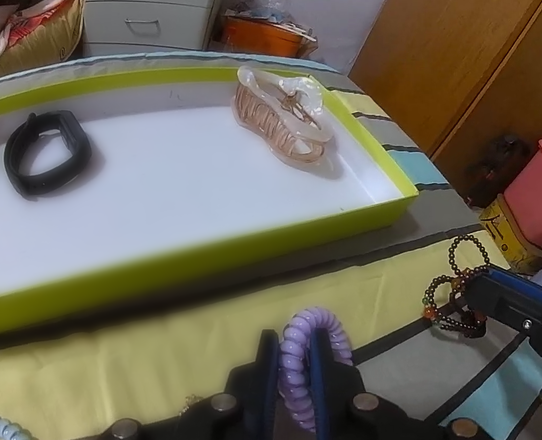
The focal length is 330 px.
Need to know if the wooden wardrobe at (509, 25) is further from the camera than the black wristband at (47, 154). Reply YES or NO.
YES
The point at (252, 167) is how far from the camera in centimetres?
21.0 cm
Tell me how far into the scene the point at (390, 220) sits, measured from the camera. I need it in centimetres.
20.5 cm
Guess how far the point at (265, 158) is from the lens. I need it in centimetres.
22.0 cm
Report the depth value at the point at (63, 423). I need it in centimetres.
8.9 cm
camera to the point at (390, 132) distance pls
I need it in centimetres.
31.5 cm
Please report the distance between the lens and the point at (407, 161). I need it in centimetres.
28.5 cm
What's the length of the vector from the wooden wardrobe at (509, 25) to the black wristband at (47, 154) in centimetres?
79.3 cm
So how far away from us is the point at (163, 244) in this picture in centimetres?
15.4 cm
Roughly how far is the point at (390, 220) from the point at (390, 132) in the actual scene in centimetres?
15.2 cm
